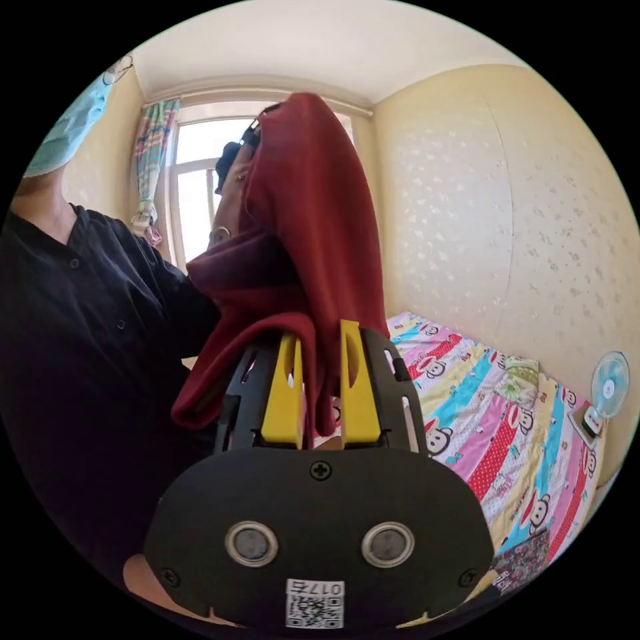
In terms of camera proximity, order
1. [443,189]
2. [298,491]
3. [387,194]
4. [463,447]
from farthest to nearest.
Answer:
[387,194] → [443,189] → [463,447] → [298,491]

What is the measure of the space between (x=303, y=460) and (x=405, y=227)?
220.4cm

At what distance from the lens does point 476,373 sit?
1.009 meters

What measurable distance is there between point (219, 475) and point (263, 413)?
0.028 metres

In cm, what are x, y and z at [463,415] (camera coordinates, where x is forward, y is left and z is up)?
(76.2, -78.0, -48.0)

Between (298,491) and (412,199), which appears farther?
(412,199)

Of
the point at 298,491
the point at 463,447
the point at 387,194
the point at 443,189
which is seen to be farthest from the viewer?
the point at 387,194

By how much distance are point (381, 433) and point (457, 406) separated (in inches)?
45.19

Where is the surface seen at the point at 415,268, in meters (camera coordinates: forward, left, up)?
(1.760, -1.014, 0.608)

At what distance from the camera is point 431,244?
59.59 inches

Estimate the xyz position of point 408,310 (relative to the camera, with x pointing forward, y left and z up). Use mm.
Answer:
(1996, -1021, 184)

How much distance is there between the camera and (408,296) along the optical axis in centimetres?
195.3

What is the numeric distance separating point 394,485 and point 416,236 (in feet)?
6.898

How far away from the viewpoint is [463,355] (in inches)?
46.96

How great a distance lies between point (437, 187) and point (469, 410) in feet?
5.963

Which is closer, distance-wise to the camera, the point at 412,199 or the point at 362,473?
the point at 362,473

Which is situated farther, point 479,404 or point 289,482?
point 479,404

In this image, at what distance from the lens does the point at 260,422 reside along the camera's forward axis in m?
0.062

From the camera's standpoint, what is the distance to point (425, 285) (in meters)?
1.717

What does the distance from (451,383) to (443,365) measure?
0.186 m

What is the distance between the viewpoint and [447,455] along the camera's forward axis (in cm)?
60.0

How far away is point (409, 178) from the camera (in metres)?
1.445

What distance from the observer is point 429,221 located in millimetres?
1446
